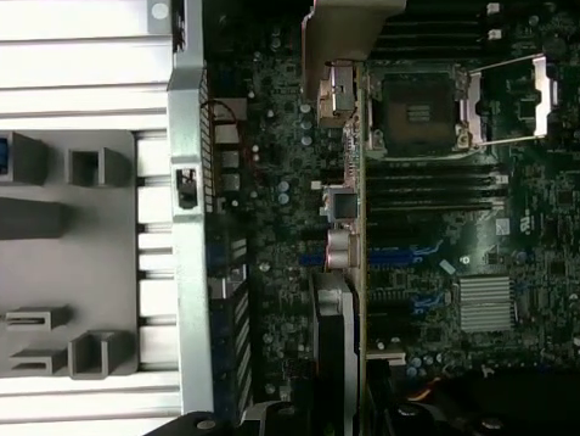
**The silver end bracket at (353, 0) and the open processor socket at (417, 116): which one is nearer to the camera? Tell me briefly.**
The silver end bracket is closer to the camera.

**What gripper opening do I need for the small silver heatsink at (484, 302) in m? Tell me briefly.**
Somewhere near 0.042 m.

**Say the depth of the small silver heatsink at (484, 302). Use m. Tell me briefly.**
Estimated at 0.395 m.

